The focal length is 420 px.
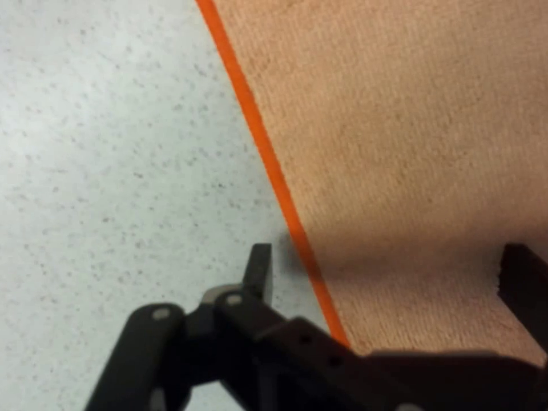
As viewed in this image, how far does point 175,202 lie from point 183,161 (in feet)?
0.061

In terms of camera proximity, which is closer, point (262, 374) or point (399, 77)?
point (262, 374)

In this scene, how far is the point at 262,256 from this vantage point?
0.472ft

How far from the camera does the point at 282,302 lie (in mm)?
183

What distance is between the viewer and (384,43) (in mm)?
138

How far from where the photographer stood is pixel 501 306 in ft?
0.536

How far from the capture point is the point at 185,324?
0.114m

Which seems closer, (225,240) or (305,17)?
(305,17)

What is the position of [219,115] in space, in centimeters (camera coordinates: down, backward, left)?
(-3.4, -15.8, 2.0)

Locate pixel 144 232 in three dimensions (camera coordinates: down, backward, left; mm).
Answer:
(12, -183, 55)

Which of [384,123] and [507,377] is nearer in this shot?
[507,377]

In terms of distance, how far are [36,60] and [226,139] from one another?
7.7 centimetres

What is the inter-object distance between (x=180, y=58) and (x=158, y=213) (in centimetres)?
6.3

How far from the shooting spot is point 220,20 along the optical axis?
0.146 m

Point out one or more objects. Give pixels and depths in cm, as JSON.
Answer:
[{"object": "counter", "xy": [77, 172], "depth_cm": 17.9}]

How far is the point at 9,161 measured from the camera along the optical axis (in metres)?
0.183

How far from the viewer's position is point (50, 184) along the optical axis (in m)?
0.183

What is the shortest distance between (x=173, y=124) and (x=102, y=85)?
3.0cm
